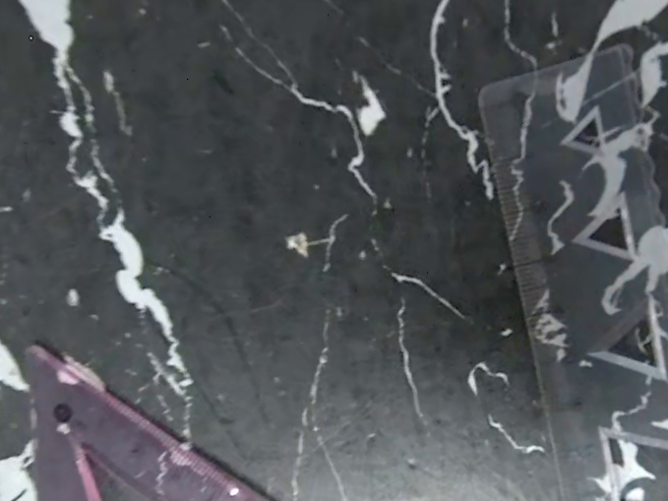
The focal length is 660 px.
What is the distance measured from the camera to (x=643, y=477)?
0.128m

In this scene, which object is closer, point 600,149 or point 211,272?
point 600,149

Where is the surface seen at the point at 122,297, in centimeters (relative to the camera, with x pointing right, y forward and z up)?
(-4.5, 16.0, -1.1)

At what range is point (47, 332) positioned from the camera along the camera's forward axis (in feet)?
0.548

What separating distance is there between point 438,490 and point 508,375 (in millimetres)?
29

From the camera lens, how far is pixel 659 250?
0.408ft

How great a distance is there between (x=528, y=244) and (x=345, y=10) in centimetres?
5.7

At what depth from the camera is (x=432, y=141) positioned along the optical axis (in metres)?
0.137

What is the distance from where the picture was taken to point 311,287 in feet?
0.483

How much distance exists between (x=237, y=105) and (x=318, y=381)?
0.057 metres

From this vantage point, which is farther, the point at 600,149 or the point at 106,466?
the point at 106,466

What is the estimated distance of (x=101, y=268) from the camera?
6.35 inches

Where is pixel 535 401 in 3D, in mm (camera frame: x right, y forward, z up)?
(43, 134, -30)

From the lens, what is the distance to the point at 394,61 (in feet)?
0.452

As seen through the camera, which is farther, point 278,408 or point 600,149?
point 278,408

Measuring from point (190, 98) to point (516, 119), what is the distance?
68 millimetres

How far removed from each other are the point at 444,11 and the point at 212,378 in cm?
8.9

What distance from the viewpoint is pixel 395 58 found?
138 millimetres

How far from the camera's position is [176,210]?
155mm

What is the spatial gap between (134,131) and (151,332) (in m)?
0.041

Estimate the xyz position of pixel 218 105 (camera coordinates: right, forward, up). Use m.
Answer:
(-0.022, 0.150, 0.027)
